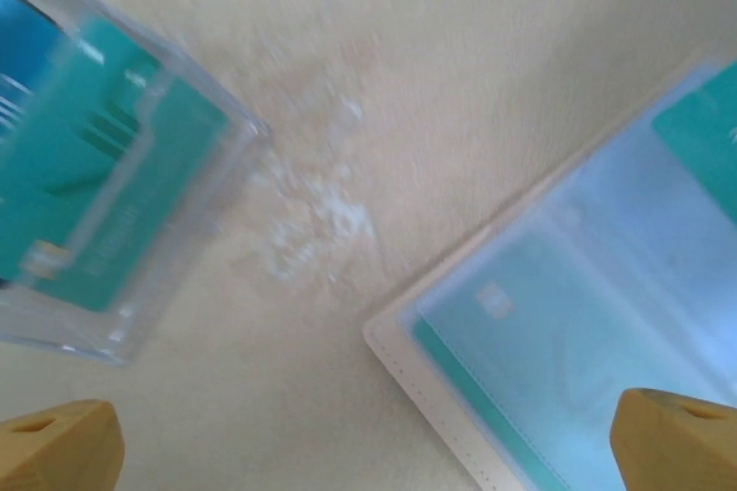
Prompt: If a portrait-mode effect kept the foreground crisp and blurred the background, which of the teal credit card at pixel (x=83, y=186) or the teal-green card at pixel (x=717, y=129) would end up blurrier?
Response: the teal credit card

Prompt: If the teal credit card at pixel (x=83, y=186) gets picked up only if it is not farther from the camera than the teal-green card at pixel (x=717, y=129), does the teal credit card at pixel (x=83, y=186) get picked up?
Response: no

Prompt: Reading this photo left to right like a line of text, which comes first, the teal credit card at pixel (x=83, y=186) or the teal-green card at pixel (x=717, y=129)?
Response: the teal credit card

